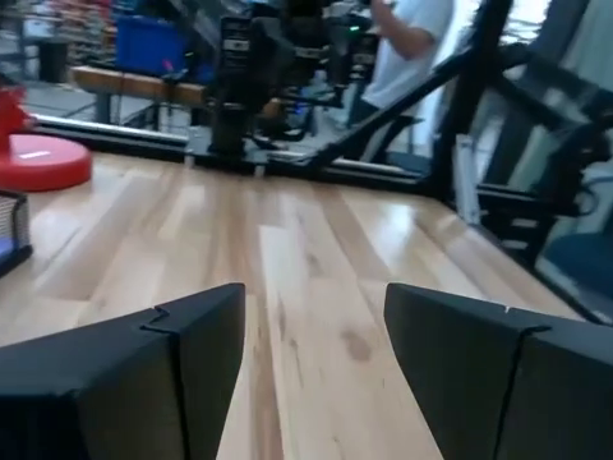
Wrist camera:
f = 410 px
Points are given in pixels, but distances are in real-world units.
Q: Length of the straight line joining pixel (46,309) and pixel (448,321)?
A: 0.287 meters
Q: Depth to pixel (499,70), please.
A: 0.690 meters
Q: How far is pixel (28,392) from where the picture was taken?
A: 0.037 meters
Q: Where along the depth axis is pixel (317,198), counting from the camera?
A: 0.609 meters
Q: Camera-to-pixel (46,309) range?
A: 0.276 meters
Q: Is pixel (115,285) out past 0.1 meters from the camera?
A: yes
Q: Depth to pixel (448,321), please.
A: 0.084 meters
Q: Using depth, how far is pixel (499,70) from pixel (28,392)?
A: 0.786 meters
